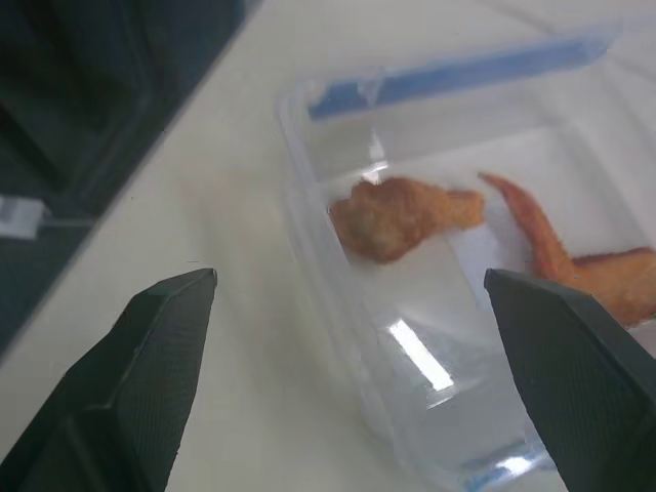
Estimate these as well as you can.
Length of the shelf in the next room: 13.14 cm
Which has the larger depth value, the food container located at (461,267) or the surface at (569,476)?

food container located at (461,267)

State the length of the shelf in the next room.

The shelf in the next room is 13.14 cm long.

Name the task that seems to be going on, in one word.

Grasping

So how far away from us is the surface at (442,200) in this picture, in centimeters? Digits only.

18.5

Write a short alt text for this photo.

Dark gripper fingers near a clear plastic container holding pieces of what looks like fried chicken.

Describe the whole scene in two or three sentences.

A clear plastic container with blue strips on its edges sits on a pale surface, holding two golden-brown pieces that look like fried chicken. Two dark gripper fingers reach in from the bottom of the view. A dark area with a small whitish object is visible at the left.

